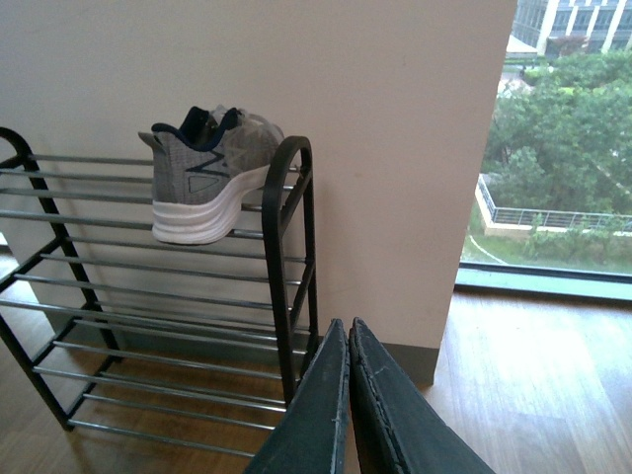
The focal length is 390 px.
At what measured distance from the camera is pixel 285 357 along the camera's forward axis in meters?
0.538

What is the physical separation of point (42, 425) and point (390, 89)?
0.954 metres

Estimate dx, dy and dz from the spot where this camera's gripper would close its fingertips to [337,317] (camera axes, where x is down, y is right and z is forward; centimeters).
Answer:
(13.1, 3.4, 69.6)

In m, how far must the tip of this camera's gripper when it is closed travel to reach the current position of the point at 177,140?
0.302

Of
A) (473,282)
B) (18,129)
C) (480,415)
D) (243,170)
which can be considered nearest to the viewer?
(243,170)

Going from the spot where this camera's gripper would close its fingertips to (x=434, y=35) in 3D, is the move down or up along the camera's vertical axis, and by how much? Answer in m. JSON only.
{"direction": "up", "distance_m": 0.281}

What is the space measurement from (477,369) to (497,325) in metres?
0.191

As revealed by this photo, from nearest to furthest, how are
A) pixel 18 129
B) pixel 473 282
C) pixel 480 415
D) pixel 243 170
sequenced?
pixel 243 170 → pixel 18 129 → pixel 480 415 → pixel 473 282

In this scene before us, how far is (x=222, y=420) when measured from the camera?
2.695 ft

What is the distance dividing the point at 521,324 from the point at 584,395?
232mm

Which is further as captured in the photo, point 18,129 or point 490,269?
point 490,269

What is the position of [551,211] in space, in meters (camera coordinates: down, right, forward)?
(-0.086, 0.675, 1.120)

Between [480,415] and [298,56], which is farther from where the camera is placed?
[480,415]

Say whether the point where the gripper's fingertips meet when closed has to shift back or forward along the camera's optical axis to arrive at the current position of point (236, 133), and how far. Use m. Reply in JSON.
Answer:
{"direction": "forward", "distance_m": 0.322}

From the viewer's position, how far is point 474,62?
1.637ft

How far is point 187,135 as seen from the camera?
0.412m

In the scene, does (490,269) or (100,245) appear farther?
(490,269)

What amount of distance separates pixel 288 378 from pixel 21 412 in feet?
2.284

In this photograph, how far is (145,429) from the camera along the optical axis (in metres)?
0.815

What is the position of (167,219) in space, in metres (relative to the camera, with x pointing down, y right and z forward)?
(-0.021, -0.143, 0.377)

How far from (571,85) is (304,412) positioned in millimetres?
1106

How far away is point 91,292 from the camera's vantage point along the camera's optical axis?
85.2cm

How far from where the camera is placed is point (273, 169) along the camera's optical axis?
419 mm

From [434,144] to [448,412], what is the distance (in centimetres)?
58.8

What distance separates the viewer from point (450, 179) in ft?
1.950

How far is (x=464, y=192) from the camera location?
60.3cm

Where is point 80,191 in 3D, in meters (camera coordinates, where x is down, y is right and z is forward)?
(-0.090, -0.421, 0.697)
